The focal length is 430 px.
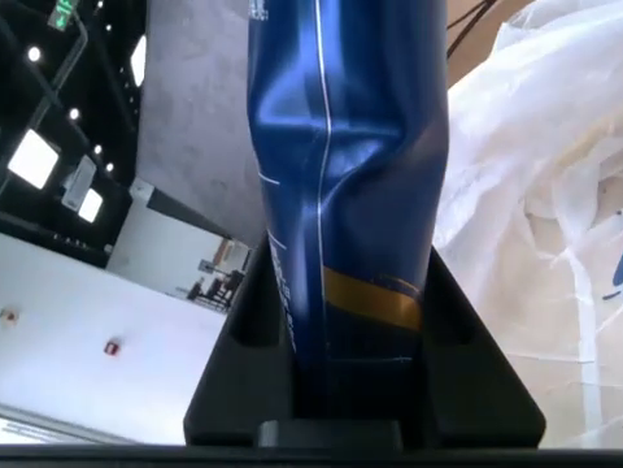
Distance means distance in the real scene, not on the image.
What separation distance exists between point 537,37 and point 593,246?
0.124 m

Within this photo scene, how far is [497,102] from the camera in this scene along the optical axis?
0.775 ft

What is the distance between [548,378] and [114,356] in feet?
11.196

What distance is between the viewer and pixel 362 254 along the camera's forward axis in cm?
6.4

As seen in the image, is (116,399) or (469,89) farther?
(116,399)

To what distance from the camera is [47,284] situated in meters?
3.122

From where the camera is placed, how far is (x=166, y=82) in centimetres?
59.1

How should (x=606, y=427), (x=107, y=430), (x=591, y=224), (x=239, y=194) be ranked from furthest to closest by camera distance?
(x=107, y=430)
(x=239, y=194)
(x=591, y=224)
(x=606, y=427)

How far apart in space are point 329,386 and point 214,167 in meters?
0.659

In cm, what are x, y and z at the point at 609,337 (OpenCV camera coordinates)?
(15.4, 5.3, 22.0)

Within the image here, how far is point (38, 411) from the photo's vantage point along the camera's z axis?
9.710ft

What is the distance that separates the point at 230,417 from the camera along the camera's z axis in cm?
6.6

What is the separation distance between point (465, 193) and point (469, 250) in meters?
0.040

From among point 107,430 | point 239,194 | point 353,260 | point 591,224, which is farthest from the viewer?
point 107,430

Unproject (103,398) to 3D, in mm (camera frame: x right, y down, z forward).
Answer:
(-1516, 1196, 3076)

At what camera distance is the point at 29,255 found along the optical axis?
311.4 cm

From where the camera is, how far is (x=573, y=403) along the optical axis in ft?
0.743

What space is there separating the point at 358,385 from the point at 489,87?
20.9 centimetres

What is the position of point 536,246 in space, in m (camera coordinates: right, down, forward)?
(0.151, 0.008, 0.286)

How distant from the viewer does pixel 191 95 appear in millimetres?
595

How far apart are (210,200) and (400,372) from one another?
738 millimetres

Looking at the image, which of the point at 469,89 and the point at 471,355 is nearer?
the point at 471,355

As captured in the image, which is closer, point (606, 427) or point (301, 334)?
point (301, 334)
